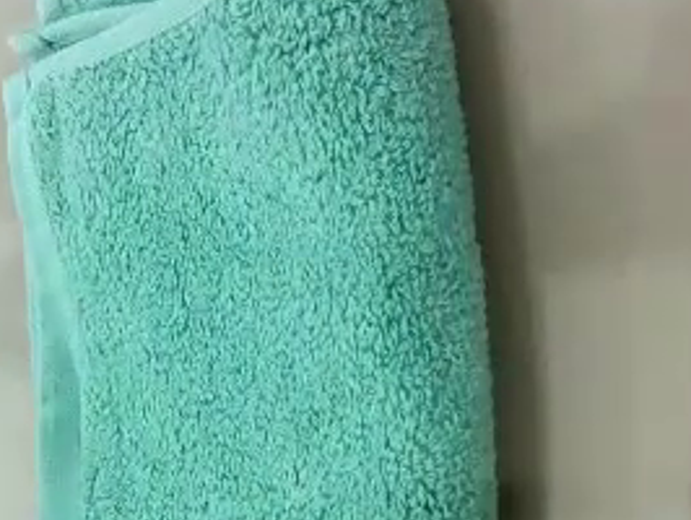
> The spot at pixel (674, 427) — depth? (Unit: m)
~0.165m
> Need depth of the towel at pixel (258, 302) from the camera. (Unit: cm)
~20.5cm
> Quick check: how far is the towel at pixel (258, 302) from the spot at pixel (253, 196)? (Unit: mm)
~25mm
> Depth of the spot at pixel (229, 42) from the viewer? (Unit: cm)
~18.2cm
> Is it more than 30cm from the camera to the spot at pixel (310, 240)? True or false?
false
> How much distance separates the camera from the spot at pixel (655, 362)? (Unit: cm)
~16.4cm
